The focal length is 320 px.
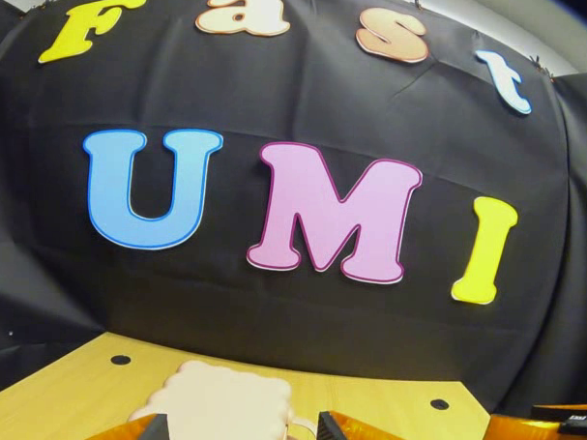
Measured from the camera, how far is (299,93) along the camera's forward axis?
2.103 ft

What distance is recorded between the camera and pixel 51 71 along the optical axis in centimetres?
56.3

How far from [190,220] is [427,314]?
2.031ft

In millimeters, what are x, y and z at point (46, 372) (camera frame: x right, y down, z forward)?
(-554, 372, 450)

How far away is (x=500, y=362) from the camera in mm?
690

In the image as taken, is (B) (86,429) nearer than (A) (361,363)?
Yes

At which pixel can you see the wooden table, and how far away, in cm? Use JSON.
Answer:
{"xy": [34, 414], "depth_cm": 30.5}

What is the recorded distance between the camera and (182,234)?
0.63 m

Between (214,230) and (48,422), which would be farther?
(214,230)

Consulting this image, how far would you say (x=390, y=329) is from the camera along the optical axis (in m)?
0.69

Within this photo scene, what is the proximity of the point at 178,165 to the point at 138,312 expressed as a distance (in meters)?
0.43

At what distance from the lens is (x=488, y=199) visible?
0.67 metres

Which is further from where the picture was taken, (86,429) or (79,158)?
(79,158)

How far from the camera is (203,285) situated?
67.0cm

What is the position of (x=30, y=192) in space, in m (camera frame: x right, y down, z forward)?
(-0.673, -0.121, 0.596)

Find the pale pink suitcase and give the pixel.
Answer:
(220,429)

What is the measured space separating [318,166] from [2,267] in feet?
2.76

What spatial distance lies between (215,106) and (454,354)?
92.2 centimetres

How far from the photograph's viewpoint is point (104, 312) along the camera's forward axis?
0.67 meters
